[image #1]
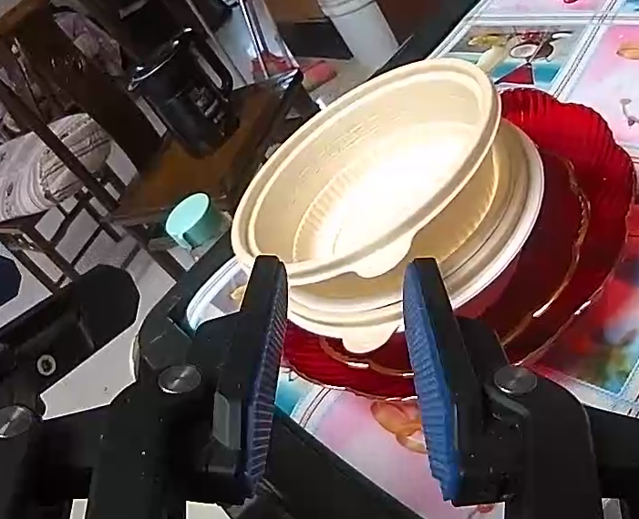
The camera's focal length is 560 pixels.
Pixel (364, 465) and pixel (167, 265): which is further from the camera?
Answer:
pixel (167, 265)
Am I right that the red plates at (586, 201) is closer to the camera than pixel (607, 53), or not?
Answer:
yes
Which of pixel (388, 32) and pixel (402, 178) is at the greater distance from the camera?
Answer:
pixel (388, 32)
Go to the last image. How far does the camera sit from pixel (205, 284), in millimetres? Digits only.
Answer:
415
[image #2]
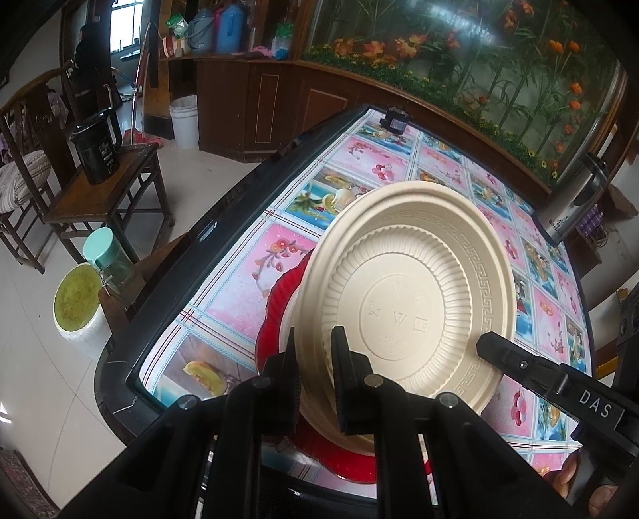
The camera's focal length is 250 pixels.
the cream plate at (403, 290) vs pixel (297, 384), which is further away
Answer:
cream plate at (403, 290)
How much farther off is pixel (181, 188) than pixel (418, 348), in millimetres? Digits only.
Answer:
1123
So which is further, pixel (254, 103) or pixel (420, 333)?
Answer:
pixel (254, 103)
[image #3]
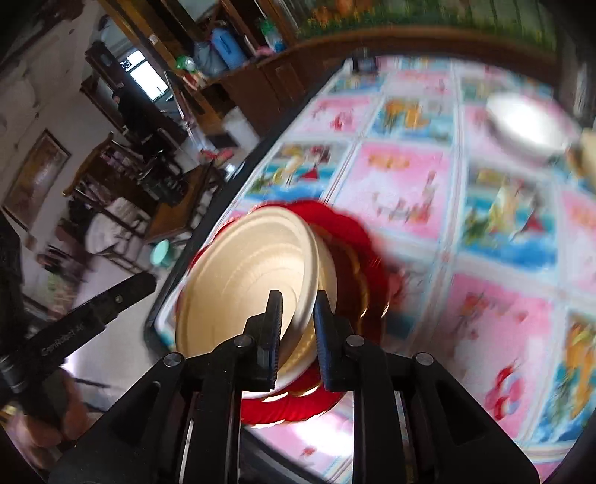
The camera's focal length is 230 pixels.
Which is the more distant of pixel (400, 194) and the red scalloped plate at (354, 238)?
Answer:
pixel (400, 194)
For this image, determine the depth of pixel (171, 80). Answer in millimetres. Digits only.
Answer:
1466
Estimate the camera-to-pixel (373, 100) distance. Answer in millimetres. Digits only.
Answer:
346
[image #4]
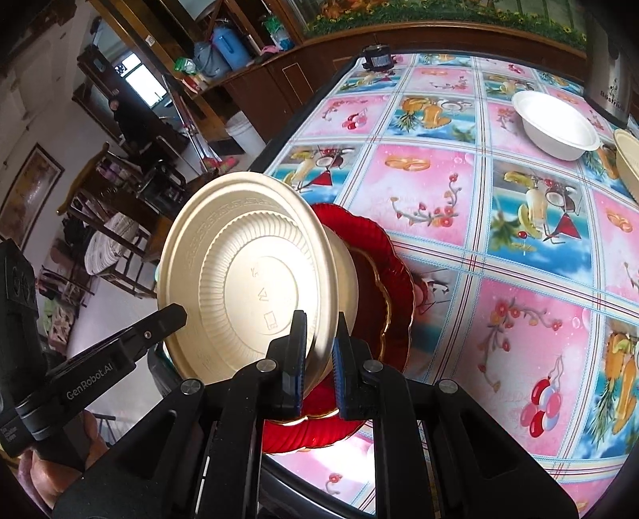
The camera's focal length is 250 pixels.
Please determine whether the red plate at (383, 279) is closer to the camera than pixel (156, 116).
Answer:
yes
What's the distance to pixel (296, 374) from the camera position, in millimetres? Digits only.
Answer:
75
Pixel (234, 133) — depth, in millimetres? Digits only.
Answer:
1673
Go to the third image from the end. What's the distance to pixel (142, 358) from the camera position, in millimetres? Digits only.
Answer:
155
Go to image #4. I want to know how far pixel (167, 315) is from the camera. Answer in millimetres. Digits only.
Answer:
150
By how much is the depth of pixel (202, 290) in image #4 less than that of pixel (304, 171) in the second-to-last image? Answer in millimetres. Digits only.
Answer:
131
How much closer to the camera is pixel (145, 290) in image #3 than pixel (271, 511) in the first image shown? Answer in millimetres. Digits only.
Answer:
122
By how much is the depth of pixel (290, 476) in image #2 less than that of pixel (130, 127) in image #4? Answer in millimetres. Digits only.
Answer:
2060
